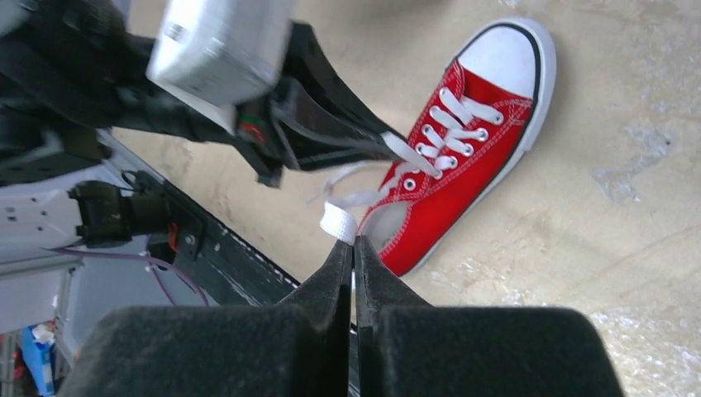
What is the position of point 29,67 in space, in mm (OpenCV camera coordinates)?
(-135, -56, 146)

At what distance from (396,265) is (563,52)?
0.220 metres

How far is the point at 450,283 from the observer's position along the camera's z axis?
0.346 meters

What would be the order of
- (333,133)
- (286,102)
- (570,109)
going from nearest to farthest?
(286,102) → (333,133) → (570,109)

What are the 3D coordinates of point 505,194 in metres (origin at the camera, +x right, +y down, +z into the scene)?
(0.129, -0.009, 0.313)

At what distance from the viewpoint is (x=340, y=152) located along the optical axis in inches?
9.79

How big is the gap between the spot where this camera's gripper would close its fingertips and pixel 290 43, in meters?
0.104

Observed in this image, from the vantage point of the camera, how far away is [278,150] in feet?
0.675

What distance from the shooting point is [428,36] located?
0.338 metres

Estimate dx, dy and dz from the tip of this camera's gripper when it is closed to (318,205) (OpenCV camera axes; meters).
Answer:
(-0.044, -0.014, 0.274)

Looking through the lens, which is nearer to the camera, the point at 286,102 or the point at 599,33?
the point at 286,102

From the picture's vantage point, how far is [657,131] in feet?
0.833

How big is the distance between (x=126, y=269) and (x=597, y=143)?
75.4cm

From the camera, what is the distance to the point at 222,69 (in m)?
0.123

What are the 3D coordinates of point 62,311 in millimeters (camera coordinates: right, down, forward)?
(-712, 258, 857)

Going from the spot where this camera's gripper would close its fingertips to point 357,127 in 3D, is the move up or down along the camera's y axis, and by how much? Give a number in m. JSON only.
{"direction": "up", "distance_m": 0.064}

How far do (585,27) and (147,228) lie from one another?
0.587 metres

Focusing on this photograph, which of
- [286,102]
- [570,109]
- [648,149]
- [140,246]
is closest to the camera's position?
[286,102]

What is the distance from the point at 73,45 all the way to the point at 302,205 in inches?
11.76

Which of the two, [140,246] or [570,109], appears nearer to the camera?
[570,109]

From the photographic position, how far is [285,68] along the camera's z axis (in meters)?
0.186

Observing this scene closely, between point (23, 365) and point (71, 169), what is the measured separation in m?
1.480

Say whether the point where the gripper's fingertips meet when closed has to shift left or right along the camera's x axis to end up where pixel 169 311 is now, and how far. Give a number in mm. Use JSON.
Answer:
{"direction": "left", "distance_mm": 17}

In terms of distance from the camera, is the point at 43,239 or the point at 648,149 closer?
the point at 648,149

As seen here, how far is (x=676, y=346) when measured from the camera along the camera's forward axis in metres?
0.258

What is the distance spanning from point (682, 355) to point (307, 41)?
33.2 centimetres

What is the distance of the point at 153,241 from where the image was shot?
604mm
